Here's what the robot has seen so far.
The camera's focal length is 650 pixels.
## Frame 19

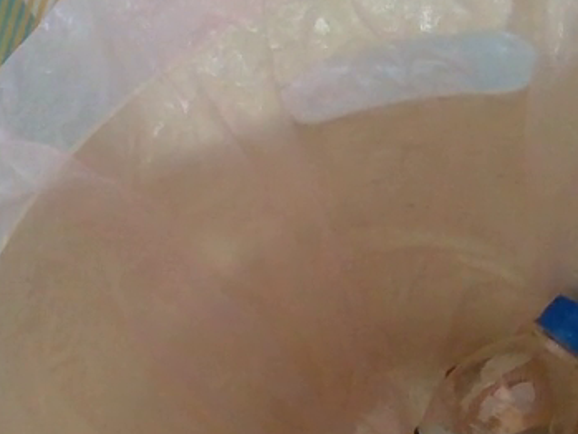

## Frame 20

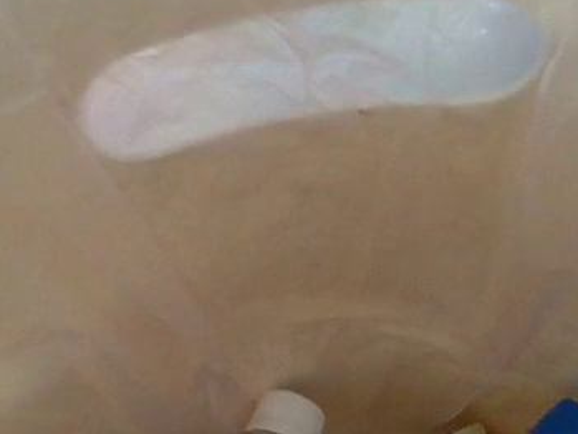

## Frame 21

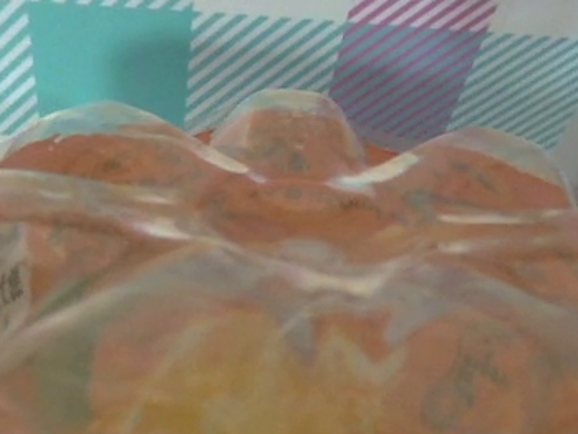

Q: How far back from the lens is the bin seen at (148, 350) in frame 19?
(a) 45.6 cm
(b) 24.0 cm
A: b
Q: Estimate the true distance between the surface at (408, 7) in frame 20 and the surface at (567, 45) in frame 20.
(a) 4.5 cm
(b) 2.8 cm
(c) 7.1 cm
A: b
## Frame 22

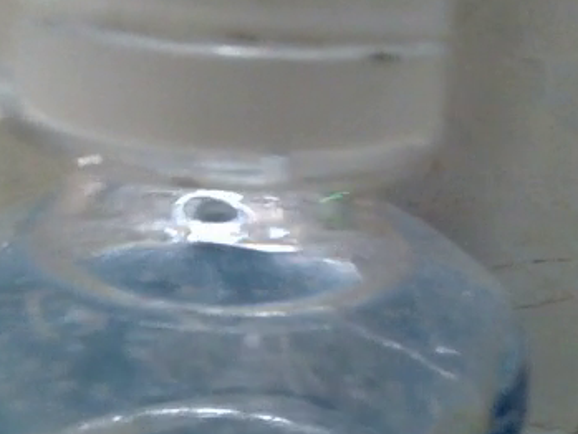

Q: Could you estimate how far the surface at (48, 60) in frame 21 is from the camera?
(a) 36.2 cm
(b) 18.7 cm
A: a
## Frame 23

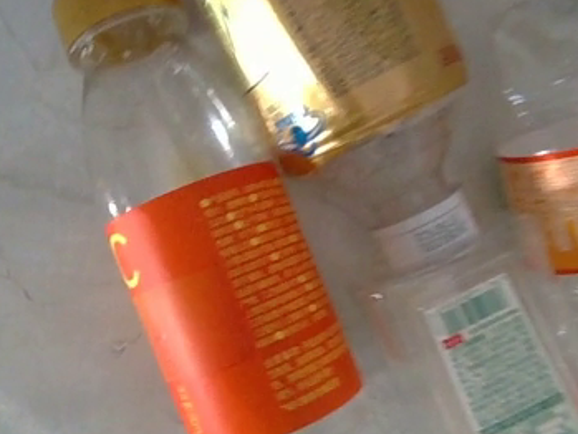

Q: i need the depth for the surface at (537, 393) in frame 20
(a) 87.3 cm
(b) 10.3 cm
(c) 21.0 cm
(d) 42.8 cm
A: c
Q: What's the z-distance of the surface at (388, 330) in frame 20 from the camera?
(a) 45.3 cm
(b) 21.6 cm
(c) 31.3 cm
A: b
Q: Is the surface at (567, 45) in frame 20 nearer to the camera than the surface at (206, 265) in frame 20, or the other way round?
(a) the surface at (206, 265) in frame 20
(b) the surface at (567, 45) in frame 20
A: b
